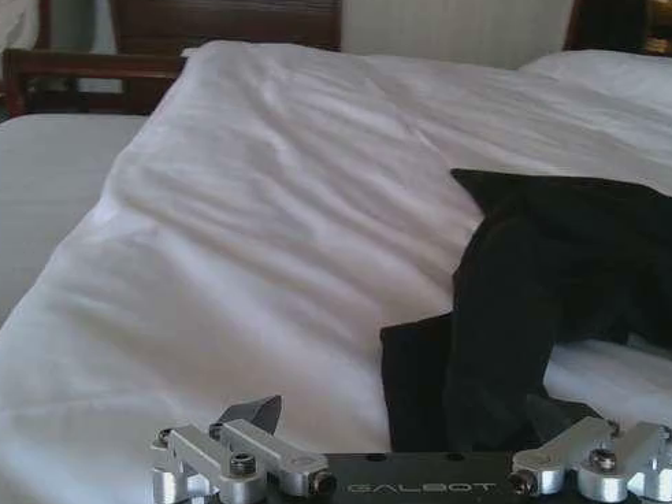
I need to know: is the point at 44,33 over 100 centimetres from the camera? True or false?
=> True
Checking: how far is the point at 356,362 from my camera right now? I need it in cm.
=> Roughly 31.2 centimetres
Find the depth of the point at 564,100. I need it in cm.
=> Roughly 111.1 centimetres
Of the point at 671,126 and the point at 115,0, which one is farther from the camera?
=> The point at 115,0
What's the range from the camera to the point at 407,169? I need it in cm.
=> Roughly 64.1 centimetres
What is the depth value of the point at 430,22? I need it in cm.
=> Roughly 334.5 centimetres
